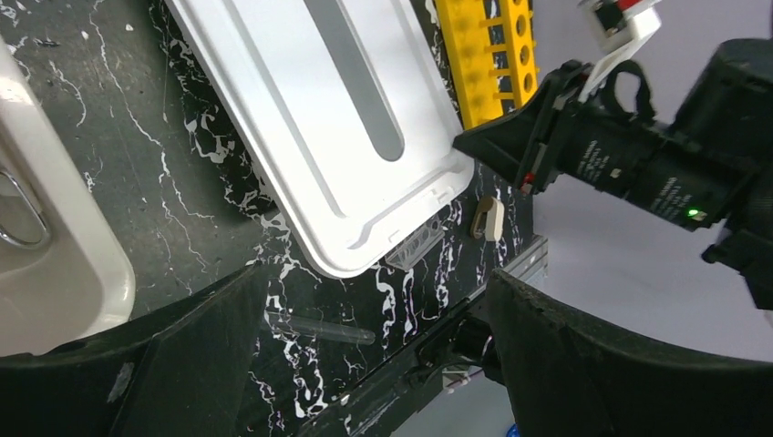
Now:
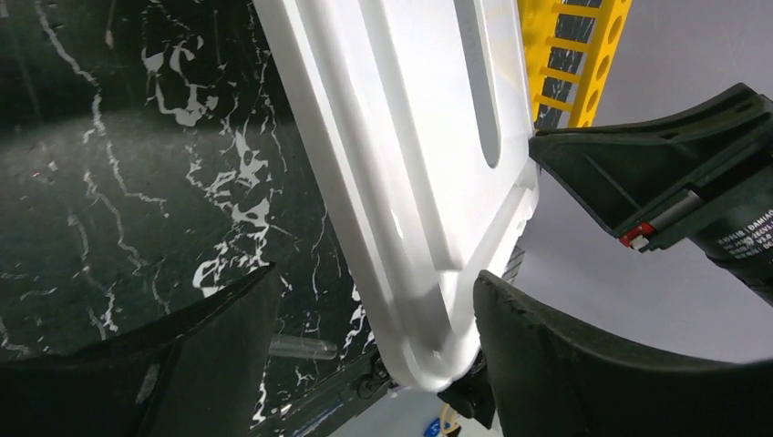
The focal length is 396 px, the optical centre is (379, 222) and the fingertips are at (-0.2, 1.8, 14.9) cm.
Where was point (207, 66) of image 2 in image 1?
[223, 123]
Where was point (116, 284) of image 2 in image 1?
[191, 280]
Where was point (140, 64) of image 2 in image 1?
[184, 128]
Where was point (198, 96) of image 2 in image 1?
[221, 143]
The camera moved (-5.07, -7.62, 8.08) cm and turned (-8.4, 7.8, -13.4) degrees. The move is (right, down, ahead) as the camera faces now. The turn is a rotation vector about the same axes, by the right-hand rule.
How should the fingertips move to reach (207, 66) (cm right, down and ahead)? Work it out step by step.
Match in image 1: (223, 123)
Lens distortion: small
With the camera's turn undone = (223, 123) rotated by (8.4, -7.8, 13.4) degrees = (184, 5)
Disparity in y = 5 - 66 = -61 px
Pixels from centre = 5 - 222 = -217 px
Depth = (focal length * move down - pixels from centre * move ahead) / disparity = (396 * (-7.62) - (-217) * 8.08) / (-61) = (-3017.52 - (-1753.36)) / (-61) = -1264.16 / (-61) = 20.7 cm
Right of the camera ~ -9.2 cm
Down from the camera ~ -8.3 cm
From the fingertips = (right, down, depth) - fingertips = (-9.2, -8.3, 20.7) - (-0.2, 1.8, 14.9) = (-9.0, -10.1, 5.8) cm
If I closed now, would that point be between the fingertips? no
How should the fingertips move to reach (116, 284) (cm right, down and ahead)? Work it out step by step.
Match in image 1: (191, 280)
Lens distortion: small
With the camera's turn undone = (191, 280) rotated by (8.4, -7.8, 13.4) degrees = (119, 169)
Disparity in y = 169 - 284 = -115 px
Pixels from centre = 169 - 222 = -53 px
Depth = (focal length * move down - pixels from centre * move ahead) / disparity = (396 * (-7.62) - (-53) * 8.08) / (-115) = (-3017.52 - (-428.24)) / (-115) = -2589.28 / (-115) = 22.5 cm
Right of the camera ~ -15.2 cm
Down from the camera ~ 3.6 cm
From the fingertips = (right, down, depth) - fingertips = (-15.2, 3.6, 22.5) - (-0.2, 1.8, 14.9) = (-15.0, 1.8, 7.6) cm
If I closed now, would that point be between the fingertips? no
